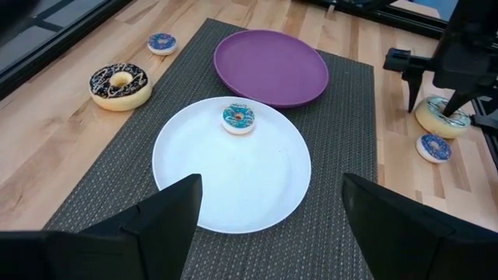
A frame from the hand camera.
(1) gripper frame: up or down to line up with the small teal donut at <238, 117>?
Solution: Down.
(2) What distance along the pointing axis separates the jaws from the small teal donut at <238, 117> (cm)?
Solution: 24.9 cm.
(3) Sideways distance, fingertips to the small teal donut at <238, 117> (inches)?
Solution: Left by 1.1 in.
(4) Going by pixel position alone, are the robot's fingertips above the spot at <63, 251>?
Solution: Yes.
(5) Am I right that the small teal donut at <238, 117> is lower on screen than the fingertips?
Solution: No.
